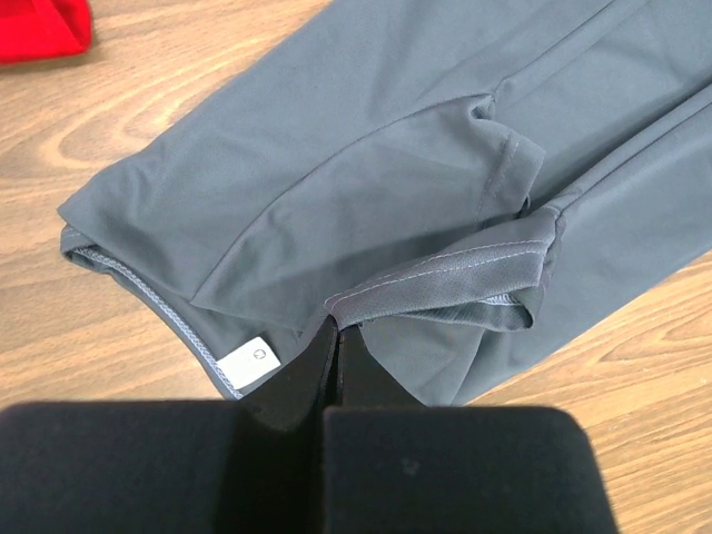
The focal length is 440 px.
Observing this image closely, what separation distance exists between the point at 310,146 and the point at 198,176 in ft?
0.194

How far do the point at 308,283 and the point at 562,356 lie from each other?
0.553ft

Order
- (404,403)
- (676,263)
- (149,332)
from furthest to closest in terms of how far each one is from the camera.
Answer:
(676,263) → (149,332) → (404,403)

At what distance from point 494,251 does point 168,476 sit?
155 millimetres

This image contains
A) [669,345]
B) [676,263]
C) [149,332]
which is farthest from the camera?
[669,345]

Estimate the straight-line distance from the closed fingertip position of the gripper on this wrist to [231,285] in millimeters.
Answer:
101

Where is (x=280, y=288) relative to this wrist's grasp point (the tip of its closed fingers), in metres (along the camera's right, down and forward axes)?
(-0.036, -0.010, 0.086)

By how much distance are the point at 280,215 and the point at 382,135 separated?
0.068m

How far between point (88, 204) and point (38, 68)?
7.3 centimetres

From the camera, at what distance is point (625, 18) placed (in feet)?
0.782

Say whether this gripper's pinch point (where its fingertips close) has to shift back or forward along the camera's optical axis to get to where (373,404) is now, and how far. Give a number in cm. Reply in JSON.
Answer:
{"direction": "back", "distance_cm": 7.1}

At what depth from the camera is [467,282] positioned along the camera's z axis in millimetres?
171

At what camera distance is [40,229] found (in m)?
0.225

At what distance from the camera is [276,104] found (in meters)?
0.220

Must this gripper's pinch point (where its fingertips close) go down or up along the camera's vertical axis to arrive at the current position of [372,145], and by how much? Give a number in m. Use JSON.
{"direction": "up", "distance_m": 0.086}

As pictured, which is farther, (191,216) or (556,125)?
(556,125)

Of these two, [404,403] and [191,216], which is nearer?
[404,403]

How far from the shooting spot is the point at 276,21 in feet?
0.720

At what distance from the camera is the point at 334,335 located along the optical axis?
0.125 meters

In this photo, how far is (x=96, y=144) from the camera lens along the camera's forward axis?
0.221 metres

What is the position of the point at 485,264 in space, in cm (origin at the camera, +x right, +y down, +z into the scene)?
(4.9, -0.3, 16.9)

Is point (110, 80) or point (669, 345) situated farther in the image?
point (669, 345)

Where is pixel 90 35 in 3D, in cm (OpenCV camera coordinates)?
(-12.9, -11.4, 20.7)

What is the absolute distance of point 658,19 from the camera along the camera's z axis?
0.241 metres

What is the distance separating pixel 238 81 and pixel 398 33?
0.281ft

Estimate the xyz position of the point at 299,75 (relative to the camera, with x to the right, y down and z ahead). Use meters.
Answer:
(-0.030, -0.100, 0.220)

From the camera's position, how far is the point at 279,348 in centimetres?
24.8
